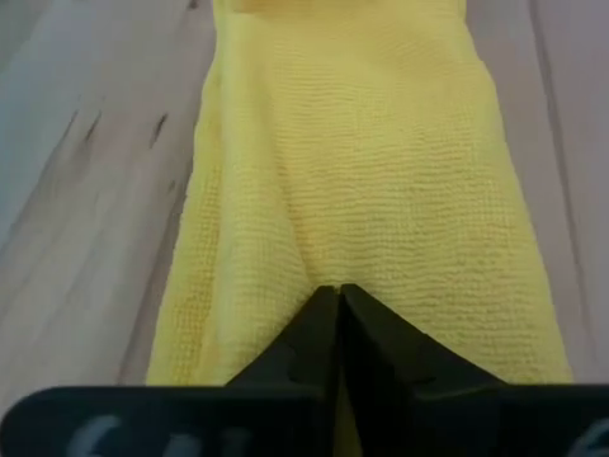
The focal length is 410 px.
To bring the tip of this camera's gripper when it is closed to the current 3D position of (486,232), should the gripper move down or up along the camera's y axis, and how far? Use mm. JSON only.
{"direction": "up", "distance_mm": 19}

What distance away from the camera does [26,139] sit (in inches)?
5.23

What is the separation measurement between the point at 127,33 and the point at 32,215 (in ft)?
0.258

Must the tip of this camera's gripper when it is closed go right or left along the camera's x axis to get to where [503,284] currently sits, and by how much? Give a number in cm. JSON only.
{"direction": "right", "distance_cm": 3.8}

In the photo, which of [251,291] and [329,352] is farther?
[251,291]

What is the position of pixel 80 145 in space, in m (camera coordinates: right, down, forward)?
(-0.072, -0.027, 0.130)

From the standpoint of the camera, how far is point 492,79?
0.427 ft

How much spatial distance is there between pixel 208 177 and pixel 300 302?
4.4cm

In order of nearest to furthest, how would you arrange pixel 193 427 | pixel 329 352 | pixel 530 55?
pixel 193 427
pixel 329 352
pixel 530 55

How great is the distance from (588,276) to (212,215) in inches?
3.75

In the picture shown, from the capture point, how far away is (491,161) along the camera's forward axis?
109 mm

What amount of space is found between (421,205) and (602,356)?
5.2 centimetres

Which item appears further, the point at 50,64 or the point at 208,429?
the point at 50,64

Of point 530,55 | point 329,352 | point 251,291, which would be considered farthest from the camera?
point 530,55

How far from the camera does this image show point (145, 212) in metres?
0.117

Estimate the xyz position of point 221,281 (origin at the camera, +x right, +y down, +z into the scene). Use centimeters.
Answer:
(-2.0, 1.3, 9.9)

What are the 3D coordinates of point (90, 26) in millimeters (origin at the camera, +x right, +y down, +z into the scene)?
(-83, -78, 157)

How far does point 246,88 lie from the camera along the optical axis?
12.4 cm

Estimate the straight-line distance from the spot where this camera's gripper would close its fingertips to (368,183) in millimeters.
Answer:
34

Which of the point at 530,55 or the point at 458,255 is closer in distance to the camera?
the point at 458,255

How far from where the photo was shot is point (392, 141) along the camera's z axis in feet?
0.381

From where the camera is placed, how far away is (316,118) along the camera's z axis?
4.83 inches

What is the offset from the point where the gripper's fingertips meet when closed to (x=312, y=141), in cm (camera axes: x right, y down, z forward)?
(-0.6, -4.5, 1.0)

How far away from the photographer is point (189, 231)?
4.26 inches

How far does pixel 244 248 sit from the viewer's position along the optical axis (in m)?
0.099
